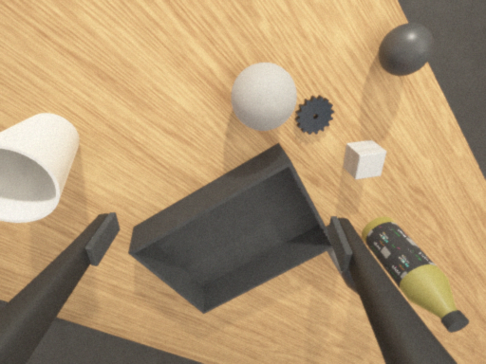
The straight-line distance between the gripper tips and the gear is 30.4 cm.
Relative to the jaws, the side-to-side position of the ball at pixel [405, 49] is 17.9 cm to the right.
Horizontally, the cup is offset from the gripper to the left.
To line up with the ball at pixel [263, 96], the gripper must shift right.
